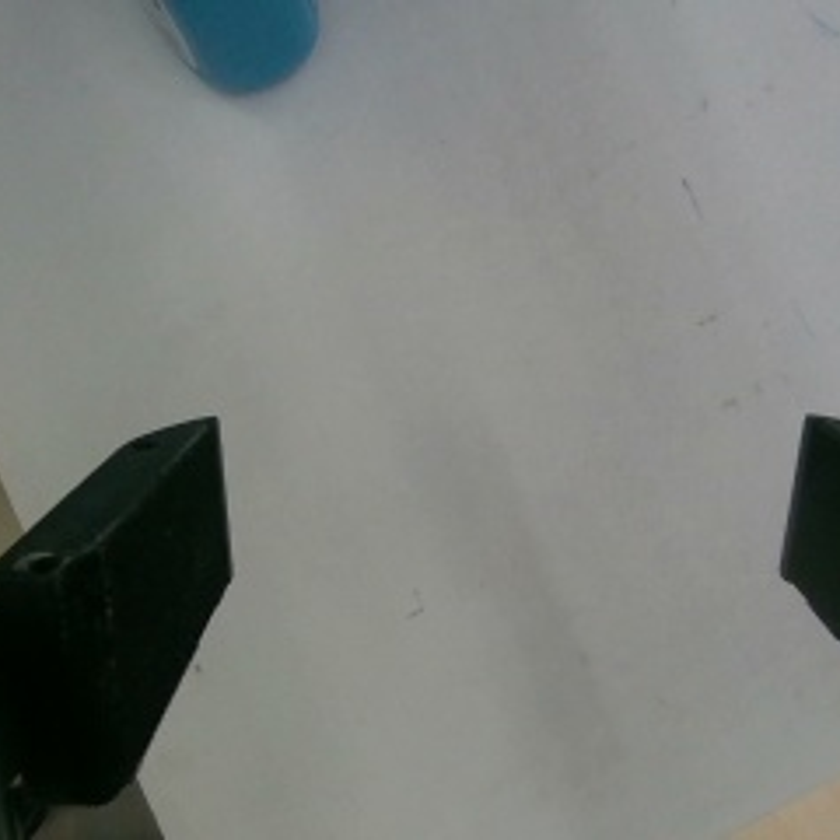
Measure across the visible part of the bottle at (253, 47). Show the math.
Actual size ≈ 4.0 cm
Opposite edges: (176, 47), (313, 47)
Size in pixels = 313 − 176 = 137 px
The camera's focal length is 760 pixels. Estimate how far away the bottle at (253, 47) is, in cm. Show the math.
Depth = focal length × actual size ÷ size in pixels = 760 × 4.0 ÷ 137 = 22.2 cm
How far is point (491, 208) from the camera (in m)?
0.242
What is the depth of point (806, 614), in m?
0.232
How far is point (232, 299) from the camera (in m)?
0.241
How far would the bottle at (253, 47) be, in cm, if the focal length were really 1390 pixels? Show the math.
Depth = focal length × actual size ÷ size in pixels = 1390 × 4.0 ÷ 137 = 40.6 cm
